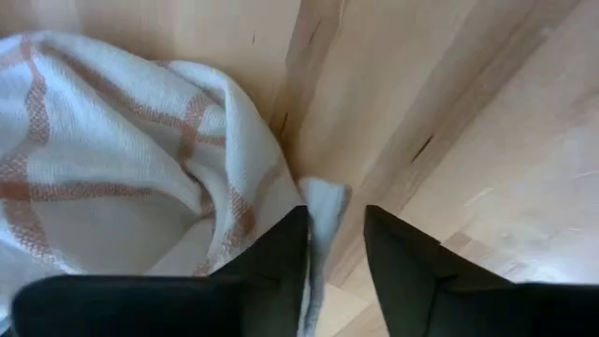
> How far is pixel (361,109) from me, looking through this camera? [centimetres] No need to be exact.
It's about 11cm away.
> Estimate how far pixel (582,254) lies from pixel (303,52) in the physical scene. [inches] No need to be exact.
Around 5in, point to point.
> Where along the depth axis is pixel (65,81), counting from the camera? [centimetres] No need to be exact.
About 10cm from the camera.
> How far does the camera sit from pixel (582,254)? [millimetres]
About 116mm.
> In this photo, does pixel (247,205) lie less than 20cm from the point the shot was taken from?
yes
